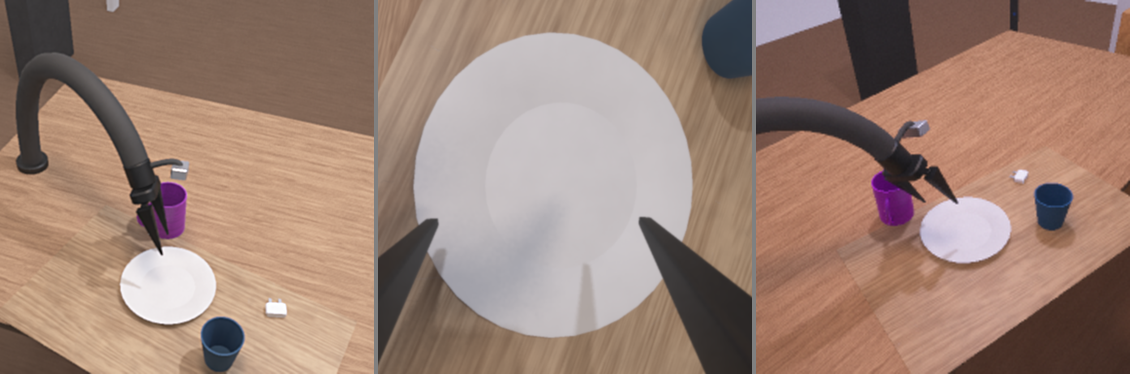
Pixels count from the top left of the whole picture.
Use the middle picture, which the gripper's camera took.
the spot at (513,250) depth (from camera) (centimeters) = 24.9
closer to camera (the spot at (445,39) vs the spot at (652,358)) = spot at (445,39)
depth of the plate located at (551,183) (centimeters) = 26.1
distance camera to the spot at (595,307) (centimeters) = 26.7
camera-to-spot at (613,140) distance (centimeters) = 28.2
